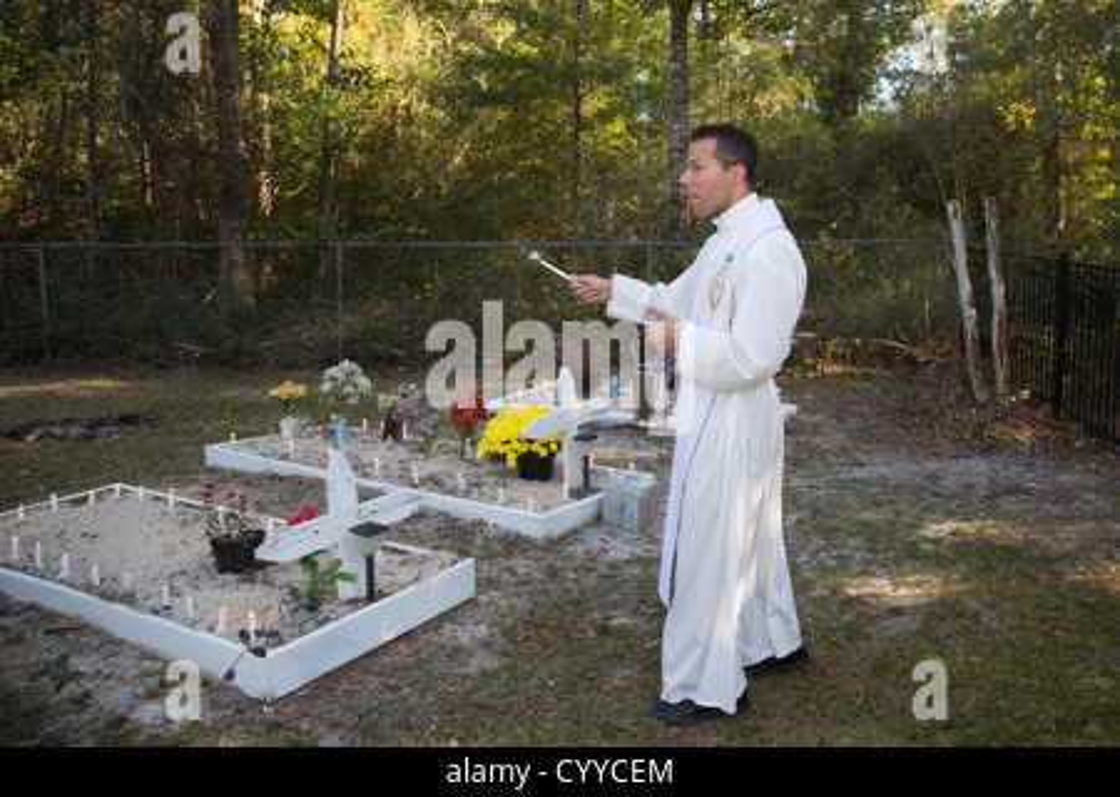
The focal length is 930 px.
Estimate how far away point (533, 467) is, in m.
7.31
